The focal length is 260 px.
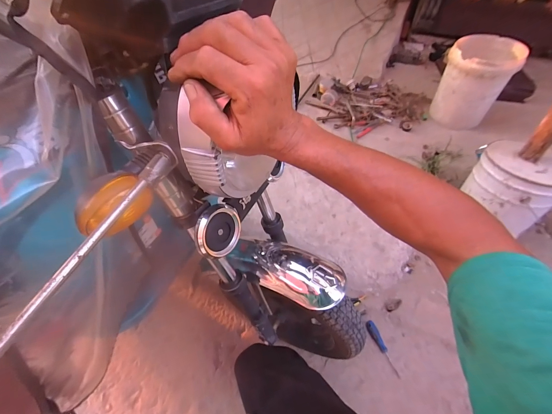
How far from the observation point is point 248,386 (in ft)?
2.049

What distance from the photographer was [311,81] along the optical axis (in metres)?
1.908

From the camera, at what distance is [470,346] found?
0.246m

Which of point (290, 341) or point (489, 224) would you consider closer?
point (489, 224)

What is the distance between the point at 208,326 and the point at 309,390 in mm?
472

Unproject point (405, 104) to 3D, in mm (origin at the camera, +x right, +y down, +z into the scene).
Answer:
(841, -668, 1689)

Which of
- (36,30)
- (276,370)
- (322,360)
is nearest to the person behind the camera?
(36,30)

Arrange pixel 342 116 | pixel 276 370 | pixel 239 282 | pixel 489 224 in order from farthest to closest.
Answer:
pixel 342 116 → pixel 276 370 → pixel 239 282 → pixel 489 224

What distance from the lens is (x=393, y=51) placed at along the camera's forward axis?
2.162 metres

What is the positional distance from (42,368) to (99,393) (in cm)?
52.6

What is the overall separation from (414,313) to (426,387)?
0.751 ft

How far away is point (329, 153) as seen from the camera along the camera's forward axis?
272 millimetres

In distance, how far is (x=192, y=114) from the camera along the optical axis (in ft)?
0.730

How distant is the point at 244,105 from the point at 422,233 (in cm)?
22.6

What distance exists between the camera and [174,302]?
95.7 centimetres

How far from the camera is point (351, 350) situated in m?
0.636

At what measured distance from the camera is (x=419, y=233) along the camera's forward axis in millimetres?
283

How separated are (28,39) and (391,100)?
1890mm

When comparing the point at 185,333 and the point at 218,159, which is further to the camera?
the point at 185,333

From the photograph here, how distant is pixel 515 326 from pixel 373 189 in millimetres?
163

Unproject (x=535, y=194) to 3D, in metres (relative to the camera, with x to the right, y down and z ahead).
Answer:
(0.917, -0.045, 0.919)

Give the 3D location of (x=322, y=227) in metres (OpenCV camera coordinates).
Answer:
(0.206, 0.091, 1.149)
